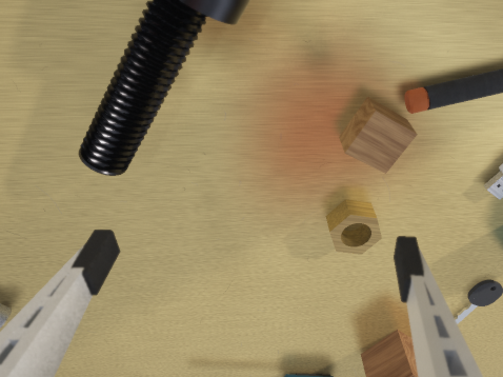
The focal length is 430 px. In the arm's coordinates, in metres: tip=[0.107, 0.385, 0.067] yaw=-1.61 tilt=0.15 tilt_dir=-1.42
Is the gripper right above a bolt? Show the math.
Bolt: pixel (147, 78)
Going straight down, the gripper lands at: (252, 126)
Error right in the image ~ -0.034 m
Error up in the image ~ 0.035 m
Image right, in the arm's axes = (cos(yaw), sin(yaw)) = (cos(-1.61), sin(-1.61)) = (-0.039, -0.999)
Image up, in the arm's axes = (-sin(yaw), cos(yaw)) = (0.999, -0.039)
Move = error right * image right + error up * image up = -0.034 * (-0.039, -0.999) + 0.035 * (0.999, -0.039) = (0.036, 0.033) m
Target = tip + move = (0.107, 0.385) + (0.036, 0.033) = (0.143, 0.418) m
Length of the move = sqrt(0.036**2 + 0.033**2) = 0.049 m
Lined up (within 0.02 m)? 0.049 >= 0.02, so no
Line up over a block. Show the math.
Block: pixel (377, 135)
Going straight down, the gripper lands at: (252, 126)
Error right in the image ~ 0.055 m
Error up in the image ~ 0.000 m
Image right, in the arm's axes = (cos(yaw), sin(yaw)) = (cos(-1.61), sin(-1.61)) = (-0.039, -0.999)
Image up, in the arm's axes = (-sin(yaw), cos(yaw)) = (0.999, -0.039)
Move = error right * image right + error up * image up = 0.055 * (-0.039, -0.999) + 0.000 * (0.999, -0.039) = (-0.002, -0.055) m
Target = tip + move = (0.107, 0.385) + (-0.002, -0.055) = (0.105, 0.330) m
Length of the move = sqrt((-0.002)**2 + (-0.055)**2) = 0.055 m
Already lined up (within 0.02 m)? 0.055 >= 0.02, so no
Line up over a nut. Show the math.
Nut: pixel (356, 236)
Going straight down, the gripper lands at: (252, 126)
Error right in the image ~ 0.053 m
Error up in the image ~ -0.068 m
Image right, in the arm's axes = (cos(yaw), sin(yaw)) = (cos(-1.61), sin(-1.61)) = (-0.039, -0.999)
Image up, in the arm's axes = (-sin(yaw), cos(yaw)) = (0.999, -0.039)
Move = error right * image right + error up * image up = 0.053 * (-0.039, -0.999) + (-0.068) * (0.999, -0.039) = (-0.070, -0.050) m
Target = tip + move = (0.107, 0.385) + (-0.070, -0.050) = (0.037, 0.335) m
Length of the move = sqrt((-0.070)**2 + (-0.050)**2) = 0.086 m
Already lined up (within 0.02 m)? 0.086 >= 0.02, so no
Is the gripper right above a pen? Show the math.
Pen: pixel (493, 82)
Going straight down, the gripper lands at: (252, 126)
Error right in the image ~ 0.107 m
Error up in the image ~ 0.020 m
Image right, in the arm's axes = (cos(yaw), sin(yaw)) = (cos(-1.61), sin(-1.61)) = (-0.039, -0.999)
Image up, in the arm's axes = (-sin(yaw), cos(yaw)) = (0.999, -0.039)
Move = error right * image right + error up * image up = 0.107 * (-0.039, -0.999) + 0.020 * (0.999, -0.039) = (0.016, -0.108) m
Target = tip + move = (0.107, 0.385) + (0.016, -0.108) = (0.123, 0.277) m
Length of the move = sqrt(0.016**2 + (-0.108)**2) = 0.109 m
Lined up (within 0.02 m)? 0.109 >= 0.02, so no
